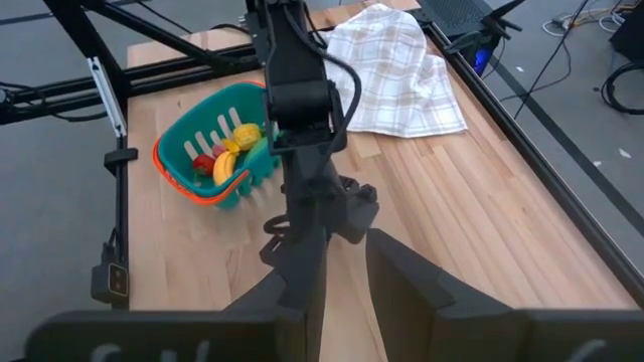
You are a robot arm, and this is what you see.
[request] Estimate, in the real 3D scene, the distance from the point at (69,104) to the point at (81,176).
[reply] roughly 1115 millimeters
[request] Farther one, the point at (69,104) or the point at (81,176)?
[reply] the point at (81,176)
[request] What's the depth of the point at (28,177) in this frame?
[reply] roughly 1600 millimeters
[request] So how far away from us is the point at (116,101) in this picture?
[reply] roughly 645 millimeters
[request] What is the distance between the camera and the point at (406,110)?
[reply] roughly 656 millimeters
